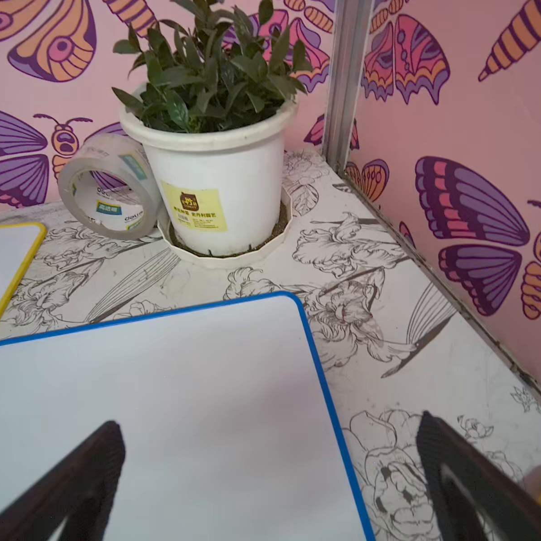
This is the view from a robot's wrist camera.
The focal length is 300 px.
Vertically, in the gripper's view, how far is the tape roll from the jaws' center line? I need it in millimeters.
up by 36 mm
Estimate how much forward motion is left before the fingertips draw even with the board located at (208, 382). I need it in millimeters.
127 mm
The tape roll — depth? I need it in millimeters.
309 mm
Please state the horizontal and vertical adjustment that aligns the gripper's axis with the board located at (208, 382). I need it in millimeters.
left by 55 mm, down by 110 mm
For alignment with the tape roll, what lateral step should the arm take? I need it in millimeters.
left by 158 mm
